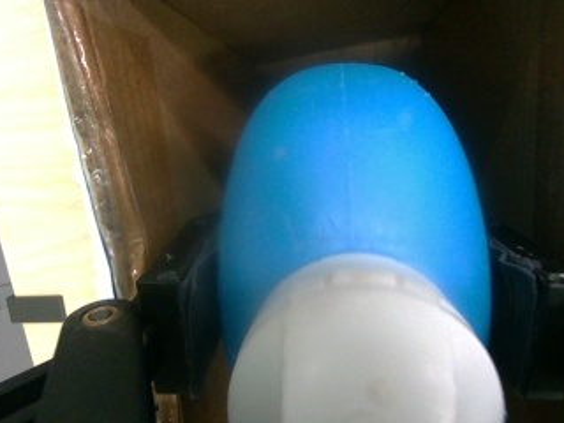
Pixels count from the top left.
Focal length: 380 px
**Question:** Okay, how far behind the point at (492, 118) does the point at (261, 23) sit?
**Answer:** 3 centimetres

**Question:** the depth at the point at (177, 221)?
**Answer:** 9 centimetres

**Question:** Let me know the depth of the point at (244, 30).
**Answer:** 14 centimetres

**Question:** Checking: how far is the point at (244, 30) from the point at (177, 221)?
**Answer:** 9 centimetres

